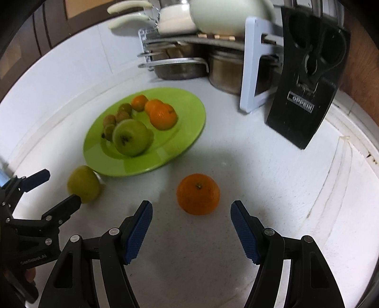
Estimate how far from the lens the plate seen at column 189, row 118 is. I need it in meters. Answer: Approx. 0.221 meters
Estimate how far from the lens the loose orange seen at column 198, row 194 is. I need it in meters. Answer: Approx. 0.128 meters
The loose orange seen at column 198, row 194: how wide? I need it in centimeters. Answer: Approx. 4.3 centimeters
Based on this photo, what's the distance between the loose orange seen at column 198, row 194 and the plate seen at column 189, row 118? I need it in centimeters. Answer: Approx. 13.4 centimeters
